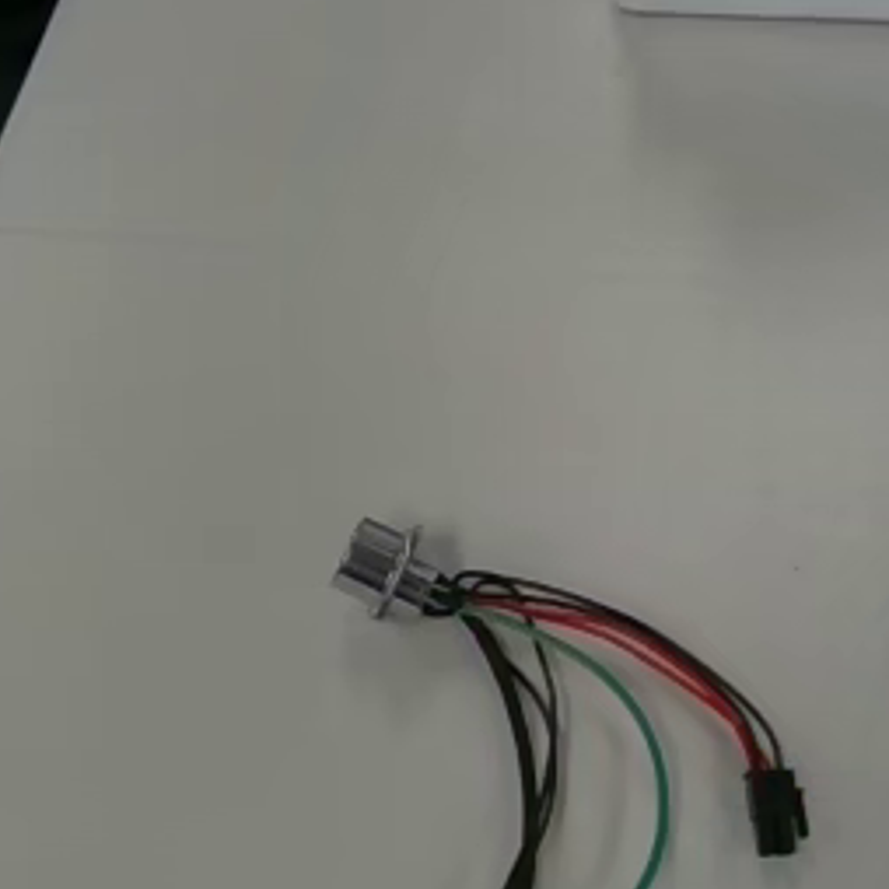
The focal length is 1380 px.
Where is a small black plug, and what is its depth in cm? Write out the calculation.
Pixel: (775, 810)
Edge pixels: (771, 766), (784, 856)
Size in pixels = √((784 - 771)² + (856 - 766)²) = 91 px
True size ≈ 2.7 cm
Distance from the camera = focal length · true size / size in pixels = 1380 · 2.7 / 91 = 40.9 cm
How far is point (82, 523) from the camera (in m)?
0.509
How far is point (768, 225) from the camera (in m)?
0.534
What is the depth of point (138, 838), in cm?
44.8
